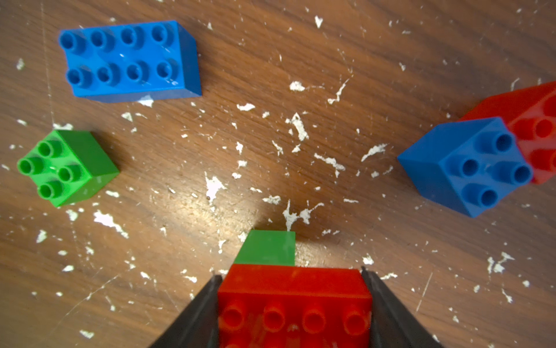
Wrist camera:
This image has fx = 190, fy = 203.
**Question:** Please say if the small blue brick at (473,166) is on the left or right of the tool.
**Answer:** right

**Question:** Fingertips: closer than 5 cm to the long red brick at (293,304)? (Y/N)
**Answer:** Y

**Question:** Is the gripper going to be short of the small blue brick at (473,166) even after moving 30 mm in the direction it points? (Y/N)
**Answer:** N

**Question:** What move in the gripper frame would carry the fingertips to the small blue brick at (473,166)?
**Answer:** right 8.1 cm, up 5.3 cm, forward 1.7 cm

